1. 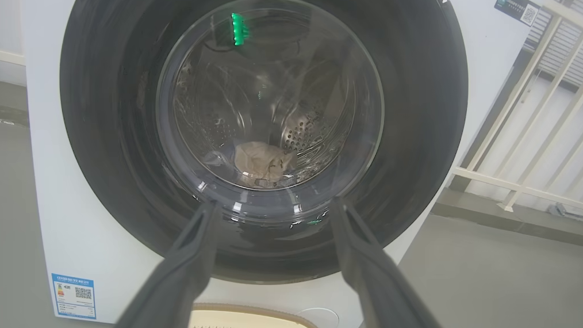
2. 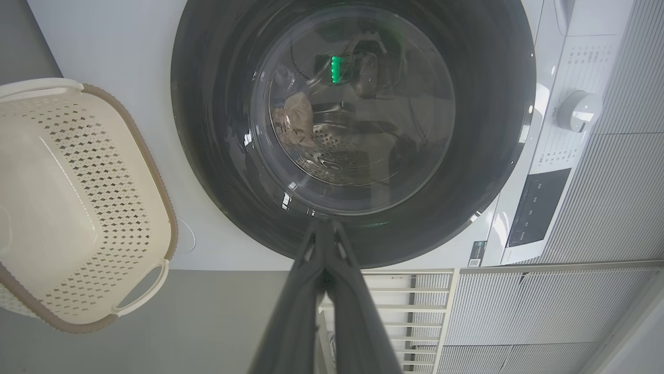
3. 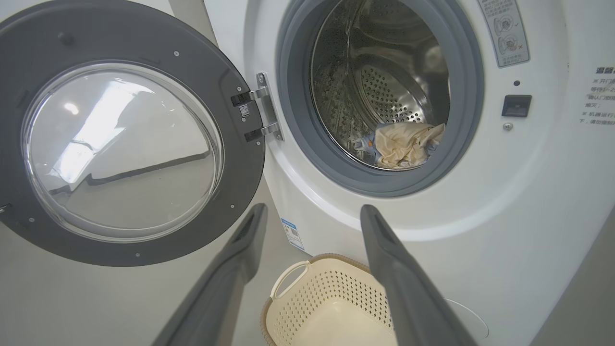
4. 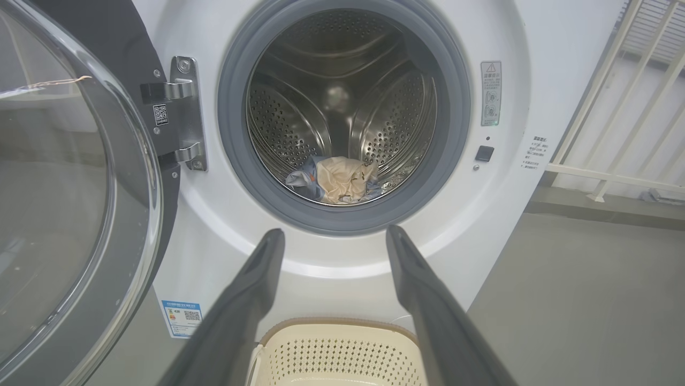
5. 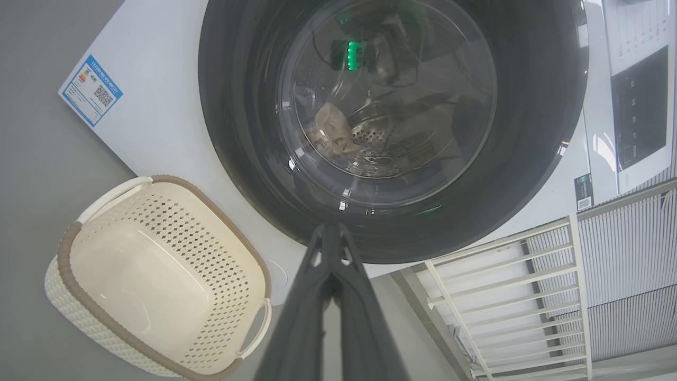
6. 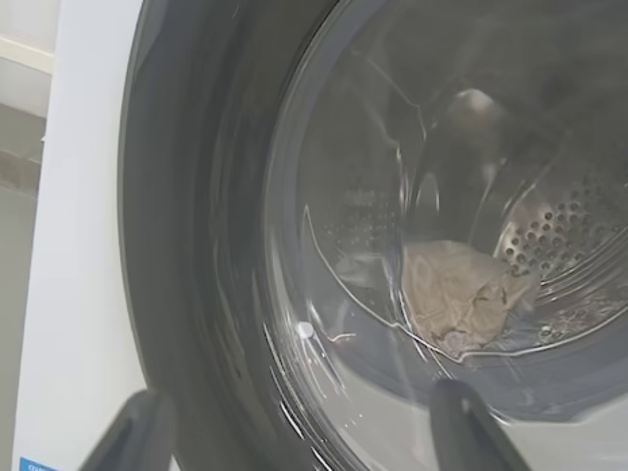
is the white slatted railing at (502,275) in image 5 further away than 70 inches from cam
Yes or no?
no
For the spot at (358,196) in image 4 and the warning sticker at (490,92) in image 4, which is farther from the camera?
the spot at (358,196) in image 4
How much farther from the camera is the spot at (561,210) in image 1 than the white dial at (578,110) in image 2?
39.3 inches
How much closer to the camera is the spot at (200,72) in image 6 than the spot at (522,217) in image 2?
2.2 inches
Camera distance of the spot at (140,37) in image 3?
13.0 inches
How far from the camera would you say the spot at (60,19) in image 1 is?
10.7 inches
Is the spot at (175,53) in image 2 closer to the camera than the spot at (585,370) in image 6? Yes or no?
yes
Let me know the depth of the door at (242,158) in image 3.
18.3 inches
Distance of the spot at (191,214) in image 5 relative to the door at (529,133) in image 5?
20.5 inches
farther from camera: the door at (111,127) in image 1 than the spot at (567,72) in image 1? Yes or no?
no
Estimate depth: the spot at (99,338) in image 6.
18.1 inches
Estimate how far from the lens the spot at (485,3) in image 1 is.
12.8 inches
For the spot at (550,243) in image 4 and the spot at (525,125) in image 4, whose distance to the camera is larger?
the spot at (550,243) in image 4
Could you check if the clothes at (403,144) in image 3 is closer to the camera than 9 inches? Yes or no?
no
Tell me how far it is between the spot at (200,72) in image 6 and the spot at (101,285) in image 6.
6.7 inches
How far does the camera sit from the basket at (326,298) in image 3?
21.1 inches
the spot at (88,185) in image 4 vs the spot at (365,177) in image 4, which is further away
the spot at (365,177) in image 4
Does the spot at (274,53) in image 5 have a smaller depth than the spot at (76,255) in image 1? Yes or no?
yes
